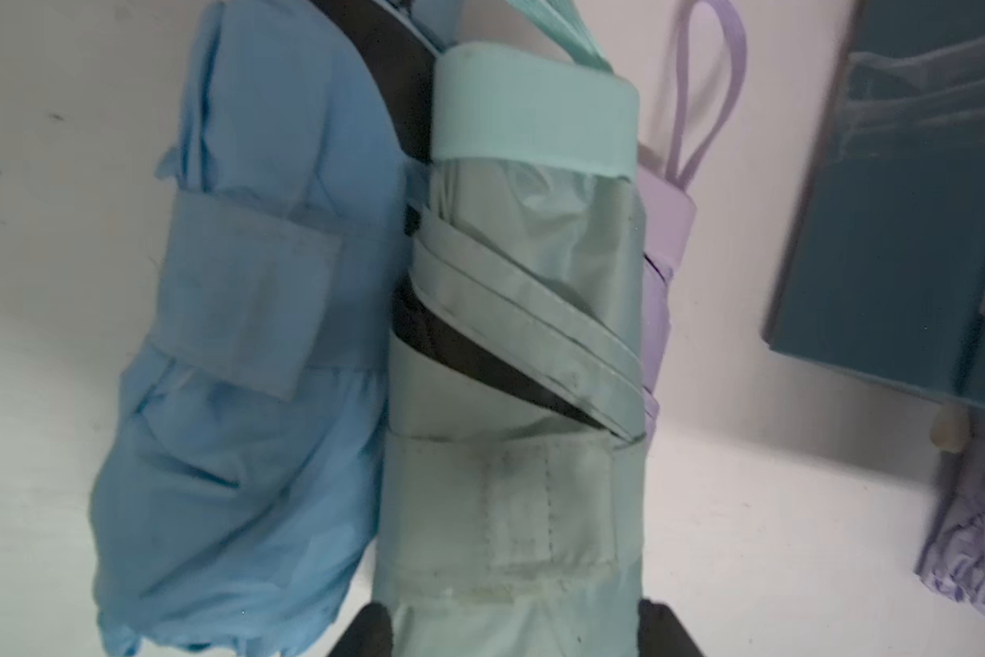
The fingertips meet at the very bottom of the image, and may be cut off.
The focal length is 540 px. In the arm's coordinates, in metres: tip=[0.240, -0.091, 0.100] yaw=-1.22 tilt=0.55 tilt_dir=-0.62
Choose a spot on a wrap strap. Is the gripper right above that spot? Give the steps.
Wrap strap: pixel (516, 509)
Where the gripper would land: (472, 553)
Gap right in the image ≈ 0.009 m
Gap up in the image ≈ 0.008 m
Image right, in the arm's axes = (cos(yaw), sin(yaw)) = (cos(-1.22), sin(-1.22)) = (0.344, -0.939)
Image up, in the arm's axes = (-sin(yaw), cos(yaw)) = (0.939, 0.344)
Move = gap right × image right + gap up × image up = 0.009 × (0.344, -0.939) + 0.008 × (0.939, 0.344) = (0.011, -0.006) m
Target = tip + move = (0.240, -0.091) + (0.011, -0.006) = (0.251, -0.097) m
Length of the move = √(0.011² + (-0.006)²) = 0.013 m
Lined up (within 0.02 m)? 0.013 < 0.02, so yes
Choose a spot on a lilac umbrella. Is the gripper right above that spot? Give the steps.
Lilac umbrella: pixel (662, 251)
Where the gripper would land: (472, 553)
Gap right in the image ≈ 0.083 m
Gap up in the image ≈ 0.058 m
Image right, in the arm's axes = (cos(yaw), sin(yaw)) = (cos(-1.22), sin(-1.22)) = (0.344, -0.939)
Image up, in the arm's axes = (-sin(yaw), cos(yaw)) = (0.939, 0.344)
Move = gap right × image right + gap up × image up = 0.083 × (0.344, -0.939) + 0.058 × (0.939, 0.344) = (0.083, -0.058) m
Target = tip + move = (0.240, -0.091) + (0.083, -0.058) = (0.323, -0.149) m
Length of the move = √(0.083² + (-0.058)²) = 0.101 m
Lined up (within 0.02 m)? 0.101 ≥ 0.02, so no
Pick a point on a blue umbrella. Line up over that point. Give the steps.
Blue umbrella: pixel (258, 351)
Where the gripper would land: (472, 553)
Gap right in the image ≈ -0.039 m
Gap up in the image ≈ 0.044 m
Image right, in the arm's axes = (cos(yaw), sin(yaw)) = (cos(-1.22), sin(-1.22)) = (0.344, -0.939)
Image up, in the arm's axes = (-sin(yaw), cos(yaw)) = (0.939, 0.344)
Move = gap right × image right + gap up × image up = -0.039 × (0.344, -0.939) + 0.044 × (0.939, 0.344) = (0.028, 0.052) m
Target = tip + move = (0.240, -0.091) + (0.028, 0.052) = (0.268, -0.039) m
Length of the move = √(0.028² + 0.052²) = 0.059 m
Already lined up (within 0.02 m)? 0.059 ≥ 0.02, so no
